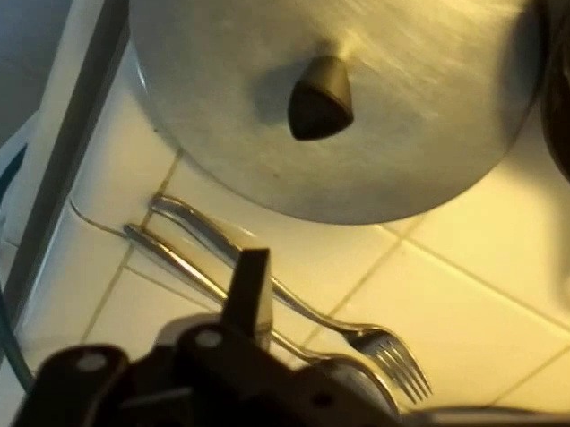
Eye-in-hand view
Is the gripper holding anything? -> Nothing that can be seen
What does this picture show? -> A dark robot gripper is over a tiled counter with metal cutlery and a round metal lid on it.
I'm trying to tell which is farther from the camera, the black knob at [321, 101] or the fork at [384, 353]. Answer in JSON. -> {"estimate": "fork"}
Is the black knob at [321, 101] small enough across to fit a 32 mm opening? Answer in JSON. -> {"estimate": true}
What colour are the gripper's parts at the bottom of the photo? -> They are mostly black.
